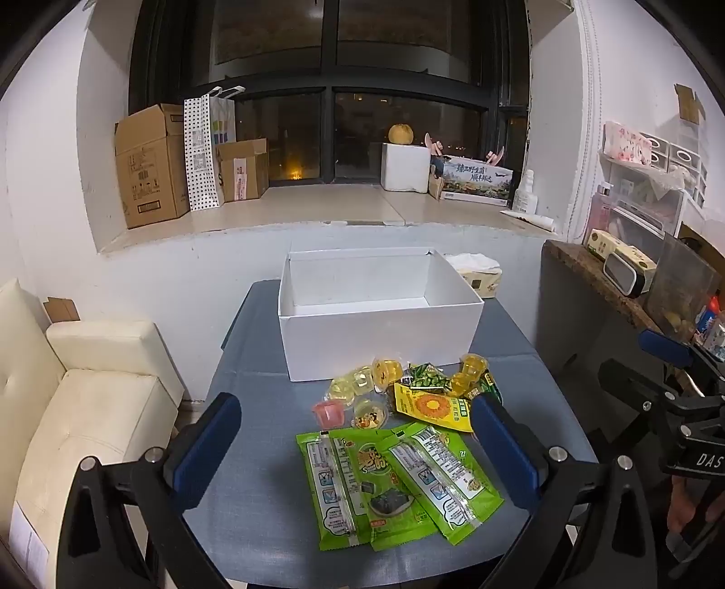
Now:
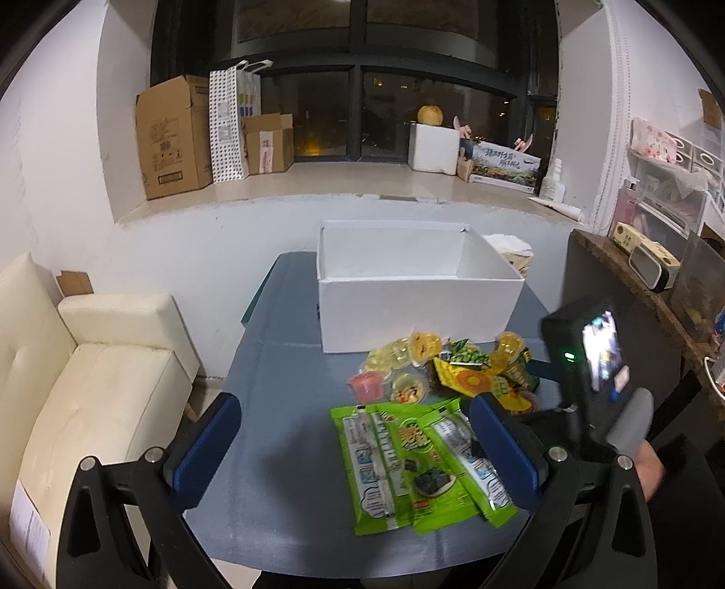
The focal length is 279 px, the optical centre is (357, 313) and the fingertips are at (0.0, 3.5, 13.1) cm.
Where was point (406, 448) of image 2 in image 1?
[363, 471]
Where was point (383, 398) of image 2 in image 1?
[345, 424]
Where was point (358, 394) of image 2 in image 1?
[321, 420]
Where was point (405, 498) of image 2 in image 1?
[364, 517]
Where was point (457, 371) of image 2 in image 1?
[417, 396]
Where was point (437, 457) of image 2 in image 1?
[395, 479]
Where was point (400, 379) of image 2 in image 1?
[360, 406]
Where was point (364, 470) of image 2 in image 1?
[326, 491]
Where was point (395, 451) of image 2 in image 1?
[354, 474]
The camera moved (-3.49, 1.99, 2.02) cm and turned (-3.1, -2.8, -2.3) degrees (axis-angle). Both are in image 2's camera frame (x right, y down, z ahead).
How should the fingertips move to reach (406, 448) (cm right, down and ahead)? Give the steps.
Same point in image 1: (363, 471)
Lens distortion: too large to triangulate
Estimated depth ≈ 24.9 cm
Right of the camera ≈ 4.8 cm
Down from the camera ≈ 13.2 cm
From the fingertips = (right, down, depth) − fingertips = (4.8, 13.2, 24.9) − (0.0, 3.5, 13.1) = (4.8, 9.7, 11.8) cm
Is that point where the fingertips would close? no
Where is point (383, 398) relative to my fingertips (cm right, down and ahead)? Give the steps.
Same point in image 1: (345, 424)
Lens distortion: too large to triangulate
Estimated depth ≈ 32.0 cm
Right of the camera ≈ 3.0 cm
Down from the camera ≈ 10.0 cm
From the fingertips = (right, down, depth) − fingertips = (3.0, 10.0, 32.0) − (0.0, 3.5, 13.1) = (3.0, 6.5, 18.9) cm
Is that point where the fingertips would close? no
